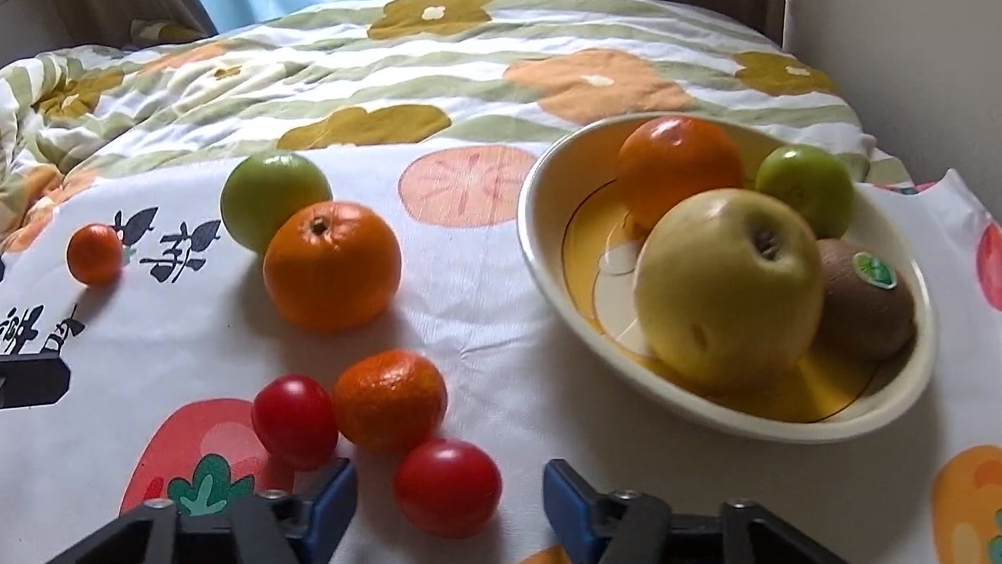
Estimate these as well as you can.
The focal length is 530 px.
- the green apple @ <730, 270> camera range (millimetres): 143
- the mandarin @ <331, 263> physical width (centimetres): 5.7
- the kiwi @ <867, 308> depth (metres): 0.156
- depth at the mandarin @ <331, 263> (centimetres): 19.7
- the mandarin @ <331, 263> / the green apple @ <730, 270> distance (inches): 5.6
